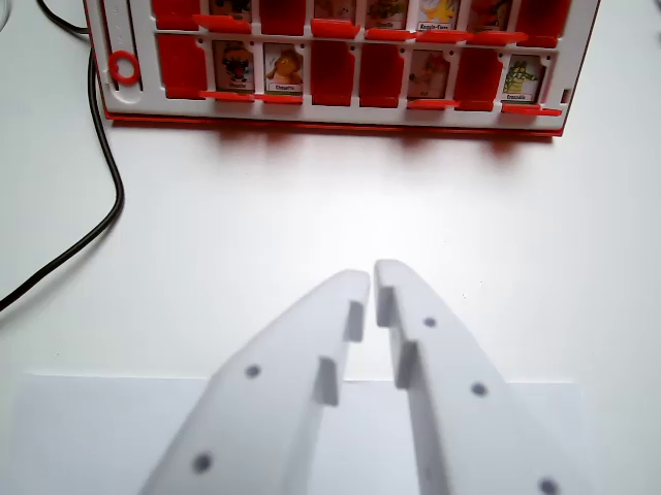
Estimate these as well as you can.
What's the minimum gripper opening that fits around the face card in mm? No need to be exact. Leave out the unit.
25

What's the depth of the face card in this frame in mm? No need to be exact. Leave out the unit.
233

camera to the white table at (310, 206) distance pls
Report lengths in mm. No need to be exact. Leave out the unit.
230

